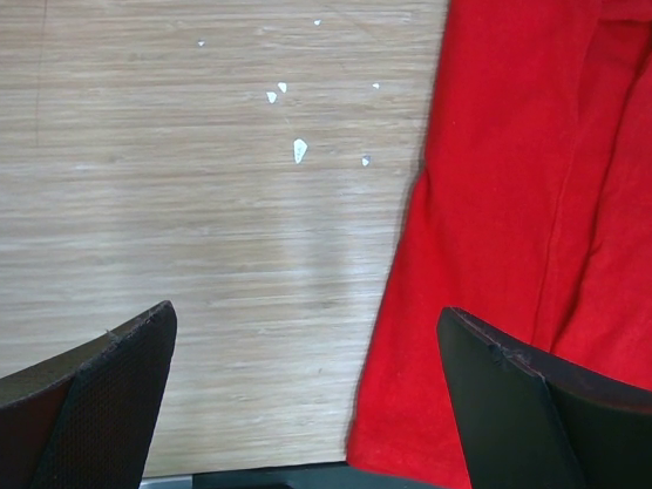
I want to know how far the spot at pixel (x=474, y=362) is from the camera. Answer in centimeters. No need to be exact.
~12 cm.
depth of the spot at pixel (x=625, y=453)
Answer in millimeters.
~61 mm.
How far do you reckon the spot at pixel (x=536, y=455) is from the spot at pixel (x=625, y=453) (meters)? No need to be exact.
~0.03 m.
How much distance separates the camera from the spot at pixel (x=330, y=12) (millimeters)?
~324 mm.
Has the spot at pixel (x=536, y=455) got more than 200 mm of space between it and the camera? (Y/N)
N.
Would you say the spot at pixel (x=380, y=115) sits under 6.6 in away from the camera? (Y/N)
N.
